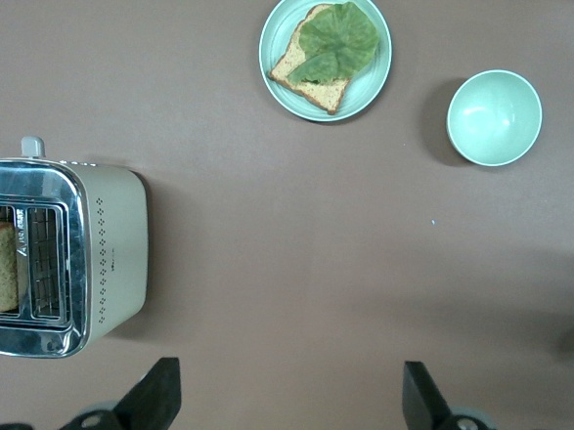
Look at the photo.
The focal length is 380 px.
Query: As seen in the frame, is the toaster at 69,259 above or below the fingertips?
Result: Above
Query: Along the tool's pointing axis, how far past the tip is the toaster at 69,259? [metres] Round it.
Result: 0.30m
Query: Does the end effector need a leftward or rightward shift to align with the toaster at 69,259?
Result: Left
